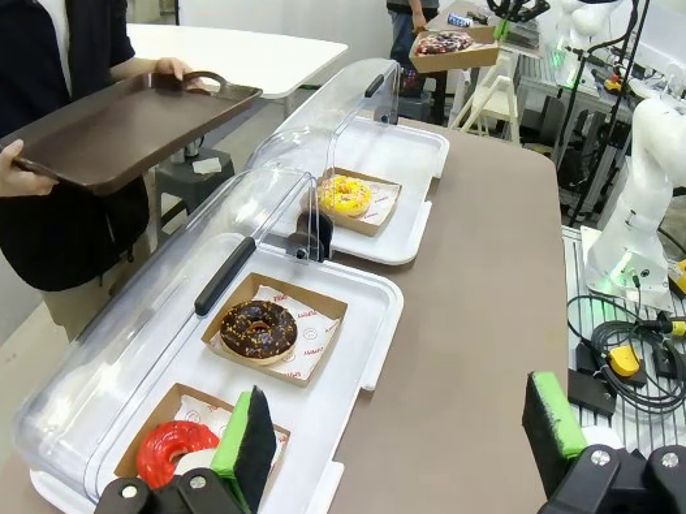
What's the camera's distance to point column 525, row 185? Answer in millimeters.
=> 931
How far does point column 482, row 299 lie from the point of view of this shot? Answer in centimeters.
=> 67.4
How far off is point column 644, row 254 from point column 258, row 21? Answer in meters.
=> 2.749
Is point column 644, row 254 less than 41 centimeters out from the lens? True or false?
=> false
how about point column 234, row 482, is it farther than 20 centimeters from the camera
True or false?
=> false
